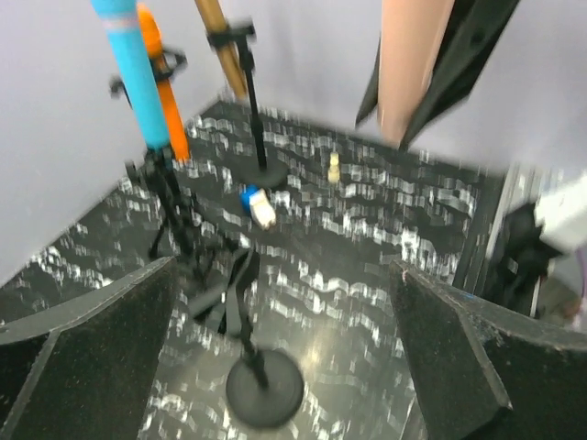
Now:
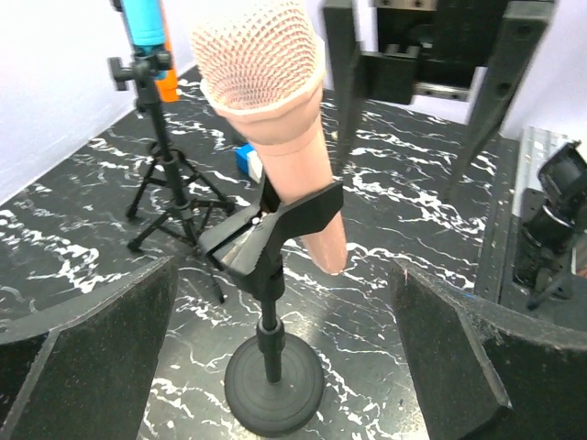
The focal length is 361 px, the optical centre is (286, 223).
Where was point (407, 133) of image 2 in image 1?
[397, 175]
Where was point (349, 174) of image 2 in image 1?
[340, 217]
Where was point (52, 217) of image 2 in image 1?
[90, 257]
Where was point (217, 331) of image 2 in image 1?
[218, 361]
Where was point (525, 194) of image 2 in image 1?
[498, 236]
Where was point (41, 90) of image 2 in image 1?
[80, 150]
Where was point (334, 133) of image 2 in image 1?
[329, 176]
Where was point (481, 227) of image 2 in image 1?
[453, 269]
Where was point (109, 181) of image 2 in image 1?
[134, 223]
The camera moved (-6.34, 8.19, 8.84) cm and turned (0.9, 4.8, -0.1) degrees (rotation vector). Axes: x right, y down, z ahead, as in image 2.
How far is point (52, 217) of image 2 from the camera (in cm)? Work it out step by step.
Match in image 1: (90, 257)
Lens distortion: small
Corrected for the turn = (90, 257) rotated by (-0.9, -4.8, 0.1) degrees = (48, 264)
Shift in y = 264 - 217 = 47 px
Pixels from centre = 264 - 223 = 41 px
Depth = (focal length * move down - pixels from centre * move ahead) / shift = (361 * 8.19 - 41 * 8.84) / 47 = (2956.59 - 362.44) / 47 = 2594.15 / 47 = 55.2 cm
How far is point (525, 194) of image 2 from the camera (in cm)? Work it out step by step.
Match in image 1: (498, 236)
Lens distortion: small
Corrected for the turn = (498, 236) rotated by (-0.9, -4.8, 0.1) degrees = (459, 241)
Shift in x = 459 - 525 = -66 px
Pixels from centre = 459 - 286 = 173 px
Depth = (focal length * move right - pixels from centre * move ahead) / shift = (361 * (-6.34) - 173 * 8.84) / (-66) = (-2288.74 - 1529.32) / (-66) = -3818.06 / (-66) = 57.8 cm
